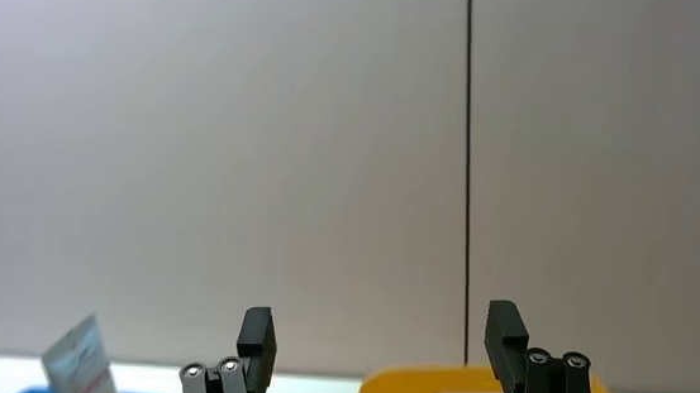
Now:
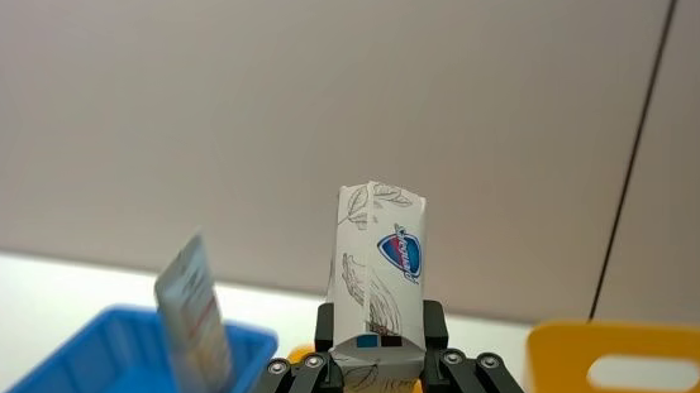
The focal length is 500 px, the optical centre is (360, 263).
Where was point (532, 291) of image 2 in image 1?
[409, 349]
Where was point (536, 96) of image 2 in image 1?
[377, 188]
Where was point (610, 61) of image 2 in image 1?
[428, 159]
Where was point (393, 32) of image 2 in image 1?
[259, 147]
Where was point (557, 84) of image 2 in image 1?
[391, 178]
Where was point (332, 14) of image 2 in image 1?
[210, 136]
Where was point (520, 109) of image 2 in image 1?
[368, 199]
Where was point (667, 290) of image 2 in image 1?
hidden
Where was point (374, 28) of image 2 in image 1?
[244, 145]
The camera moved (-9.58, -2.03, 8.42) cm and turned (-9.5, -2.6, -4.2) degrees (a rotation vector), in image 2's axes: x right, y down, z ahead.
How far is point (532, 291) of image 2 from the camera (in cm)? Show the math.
In image 1: (409, 349)
Lens distortion: small
With the camera's turn undone = (409, 349) rotated by (9.5, 2.6, 4.2) degrees = (428, 270)
Shift in x = 428 - 532 = -104 px
Pixels from centre = 428 - 360 = 68 px
Depth = (focal length * move right - pixels from centre * move ahead) / shift = (500 * (-9.58) - 68 * 8.42) / (-104) = (-4790 - 572.56) / (-104) = -5362.56 / (-104) = 51.6 cm
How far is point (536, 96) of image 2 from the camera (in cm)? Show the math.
In image 1: (377, 188)
Lens distortion: small
With the camera's turn undone = (377, 188) rotated by (9.5, 2.6, 4.2) degrees = (410, 102)
Shift in x = 410 - 536 = -126 px
Pixels from centre = 410 - 360 = 50 px
Depth = (focal length * move right - pixels from centre * move ahead) / shift = (500 * (-9.58) - 50 * 8.42) / (-126) = (-4790 - 421) / (-126) = -5211 / (-126) = 41.4 cm
